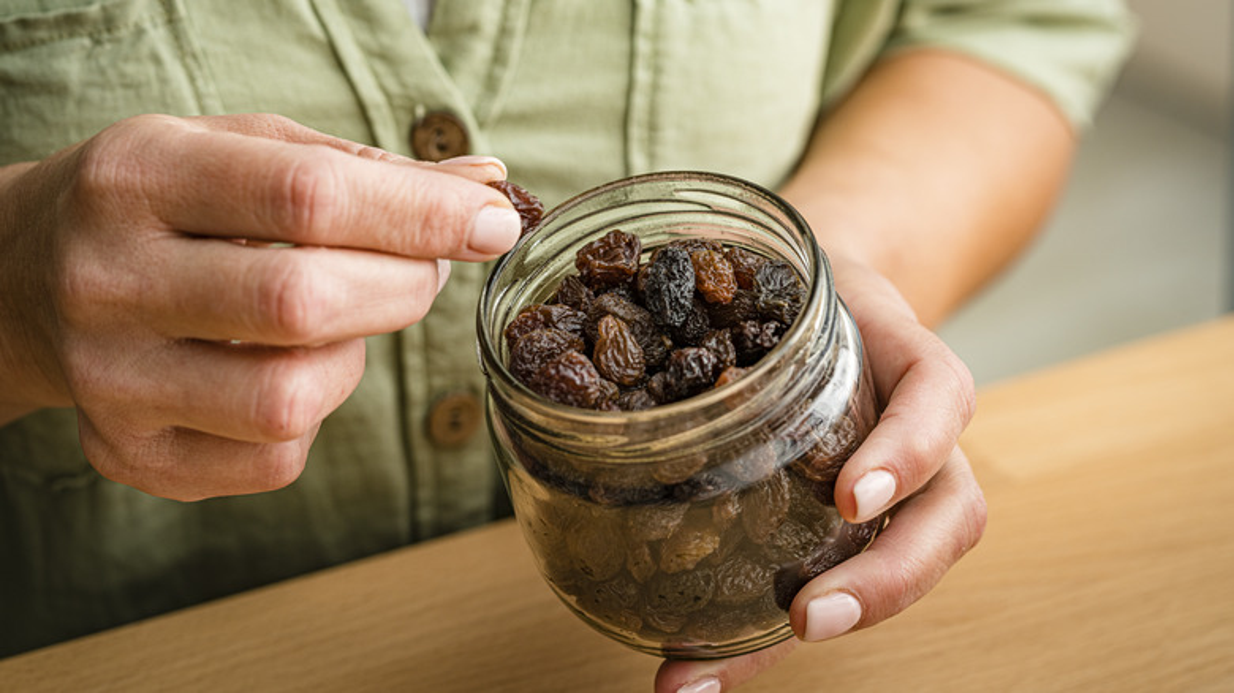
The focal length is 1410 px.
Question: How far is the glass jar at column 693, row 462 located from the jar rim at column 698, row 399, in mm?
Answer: 14 mm

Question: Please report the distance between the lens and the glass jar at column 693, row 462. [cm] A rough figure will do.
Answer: 28 cm

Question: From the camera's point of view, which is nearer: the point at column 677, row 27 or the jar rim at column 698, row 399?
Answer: the jar rim at column 698, row 399

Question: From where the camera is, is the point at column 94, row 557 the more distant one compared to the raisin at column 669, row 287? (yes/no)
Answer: yes

